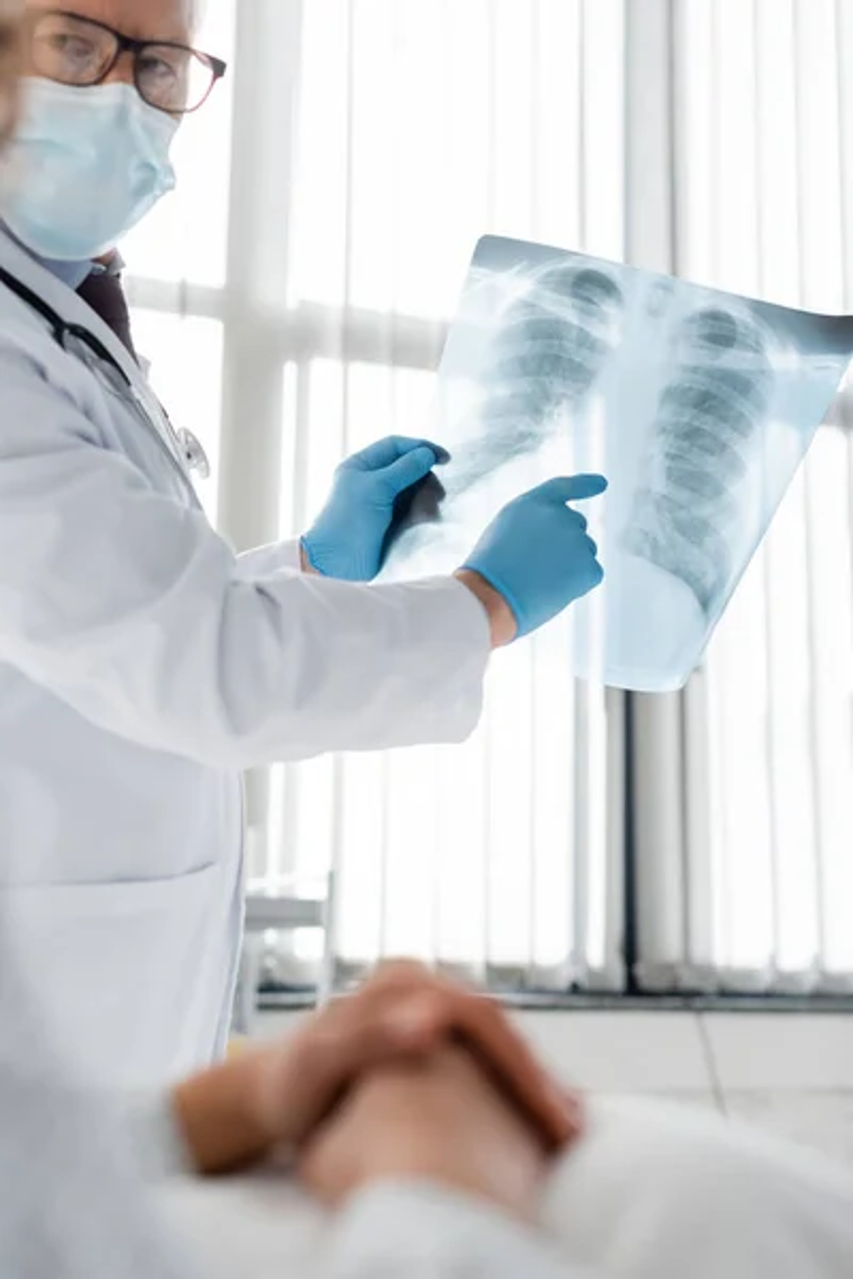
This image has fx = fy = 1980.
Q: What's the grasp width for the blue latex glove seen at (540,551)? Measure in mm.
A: I'd put it at 103 millimetres.
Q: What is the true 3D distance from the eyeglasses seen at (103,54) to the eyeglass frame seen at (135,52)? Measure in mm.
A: They're about 22 millimetres apart.
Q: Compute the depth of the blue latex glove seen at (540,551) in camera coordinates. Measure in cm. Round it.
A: Close to 121 centimetres.
